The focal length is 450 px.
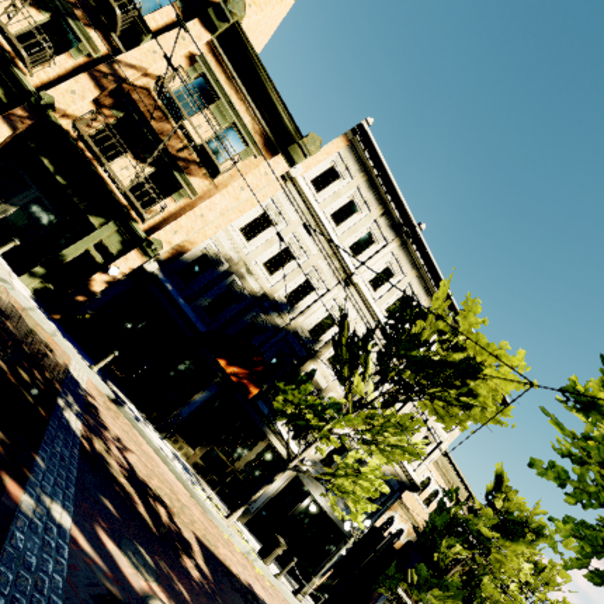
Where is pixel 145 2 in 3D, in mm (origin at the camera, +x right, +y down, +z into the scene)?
(-5121, -9855, 16571)

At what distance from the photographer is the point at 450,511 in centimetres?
1846

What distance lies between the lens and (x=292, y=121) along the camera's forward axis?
58.6 feet

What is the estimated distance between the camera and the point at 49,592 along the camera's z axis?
3.33m

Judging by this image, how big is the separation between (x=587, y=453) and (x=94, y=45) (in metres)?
17.5

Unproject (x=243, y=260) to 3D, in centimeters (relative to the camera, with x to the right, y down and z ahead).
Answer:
(-223, -154, 1817)

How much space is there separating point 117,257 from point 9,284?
3.68 meters

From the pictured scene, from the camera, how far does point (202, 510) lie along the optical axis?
42.1 feet

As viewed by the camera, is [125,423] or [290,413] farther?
[290,413]

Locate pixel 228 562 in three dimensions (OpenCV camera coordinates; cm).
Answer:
(-172, 615, 1013)

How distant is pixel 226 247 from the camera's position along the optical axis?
18.0 m

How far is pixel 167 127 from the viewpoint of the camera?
54.9 ft

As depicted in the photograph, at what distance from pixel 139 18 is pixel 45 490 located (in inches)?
617

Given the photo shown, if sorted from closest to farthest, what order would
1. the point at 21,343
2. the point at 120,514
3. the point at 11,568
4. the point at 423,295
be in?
the point at 11,568 < the point at 120,514 < the point at 21,343 < the point at 423,295

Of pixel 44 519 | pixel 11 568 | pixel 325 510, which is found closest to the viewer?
pixel 11 568

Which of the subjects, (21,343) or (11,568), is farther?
(21,343)

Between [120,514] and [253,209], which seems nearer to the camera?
[120,514]

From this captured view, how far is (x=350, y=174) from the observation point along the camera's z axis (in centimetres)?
2016

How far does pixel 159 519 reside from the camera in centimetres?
782

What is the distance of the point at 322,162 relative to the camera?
19704mm

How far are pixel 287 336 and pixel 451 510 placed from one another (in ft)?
33.7

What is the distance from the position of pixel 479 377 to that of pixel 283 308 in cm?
857

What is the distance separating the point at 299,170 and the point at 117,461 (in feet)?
45.1
